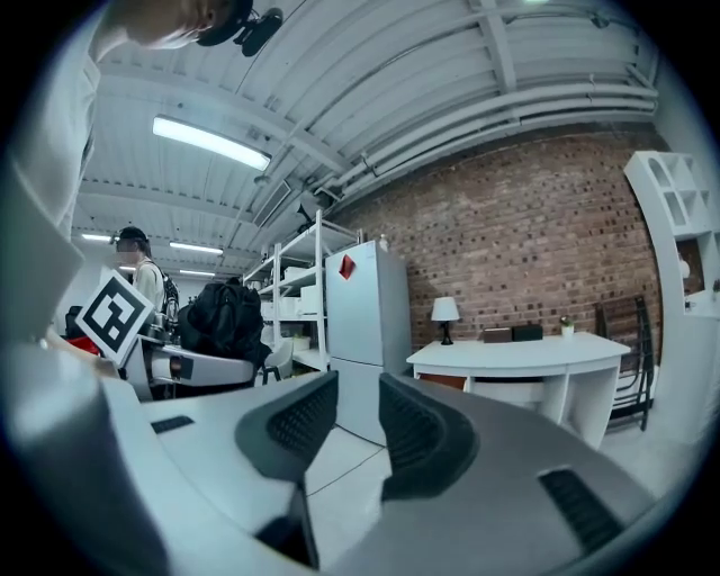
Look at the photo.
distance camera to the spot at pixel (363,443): 1.031 m
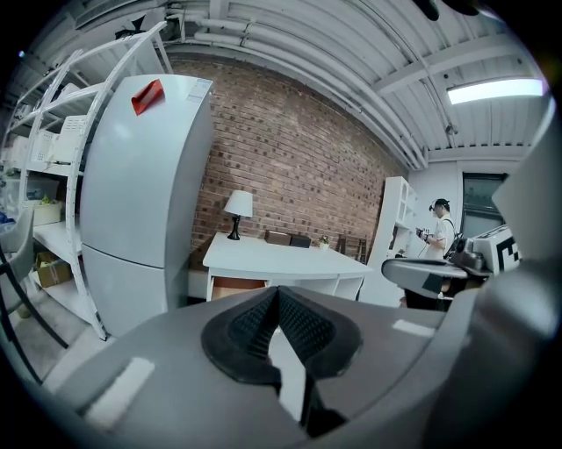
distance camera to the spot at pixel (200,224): 1.000 m
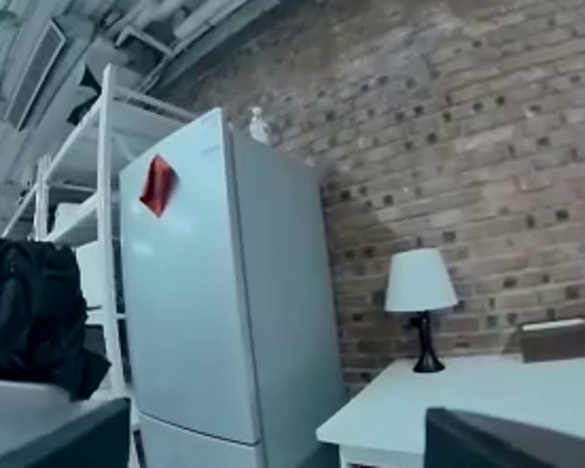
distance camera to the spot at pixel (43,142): 3.011 m
